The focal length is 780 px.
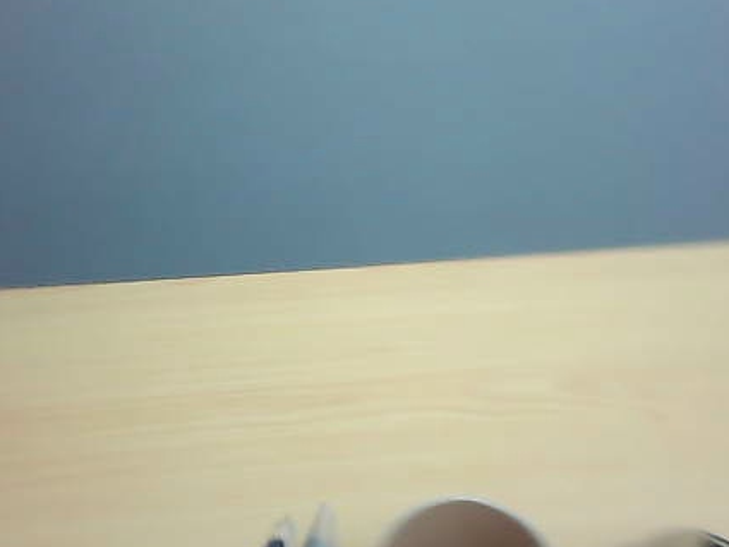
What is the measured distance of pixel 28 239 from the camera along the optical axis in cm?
69.5

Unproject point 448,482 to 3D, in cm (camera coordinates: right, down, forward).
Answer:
(5.2, 13.0, 48.6)

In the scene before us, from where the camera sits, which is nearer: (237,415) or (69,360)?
(237,415)

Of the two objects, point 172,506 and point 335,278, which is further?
point 335,278

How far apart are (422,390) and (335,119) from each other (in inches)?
9.39

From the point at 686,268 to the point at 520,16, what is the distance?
27.1 cm

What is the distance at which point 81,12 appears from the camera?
59.6 centimetres

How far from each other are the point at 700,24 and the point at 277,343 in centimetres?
42.3

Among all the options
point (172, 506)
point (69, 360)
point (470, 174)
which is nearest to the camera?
point (172, 506)

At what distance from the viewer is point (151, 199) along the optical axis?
2.232 ft

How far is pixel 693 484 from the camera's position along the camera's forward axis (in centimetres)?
47.4

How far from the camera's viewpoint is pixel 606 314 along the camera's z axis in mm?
637

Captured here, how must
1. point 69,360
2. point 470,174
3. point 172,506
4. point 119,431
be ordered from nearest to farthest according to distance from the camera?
point 172,506, point 119,431, point 69,360, point 470,174

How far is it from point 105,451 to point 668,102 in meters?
0.52

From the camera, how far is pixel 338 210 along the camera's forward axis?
2.273ft

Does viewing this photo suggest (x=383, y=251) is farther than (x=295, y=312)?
Yes

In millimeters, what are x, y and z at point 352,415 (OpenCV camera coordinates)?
(-8, 99, 544)

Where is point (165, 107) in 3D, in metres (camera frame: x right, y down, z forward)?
(-0.163, -0.136, 0.637)

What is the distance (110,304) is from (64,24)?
0.774 feet

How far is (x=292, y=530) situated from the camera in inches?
18.09

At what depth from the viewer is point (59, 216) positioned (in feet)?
2.25

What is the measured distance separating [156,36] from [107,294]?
235 millimetres

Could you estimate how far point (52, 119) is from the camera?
25.15 inches
